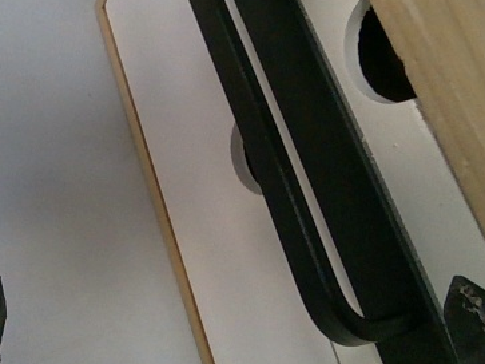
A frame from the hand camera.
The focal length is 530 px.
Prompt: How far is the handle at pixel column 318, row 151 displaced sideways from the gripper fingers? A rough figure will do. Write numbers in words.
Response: Right by five centimetres

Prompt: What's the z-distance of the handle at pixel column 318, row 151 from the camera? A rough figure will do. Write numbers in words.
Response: Twenty centimetres

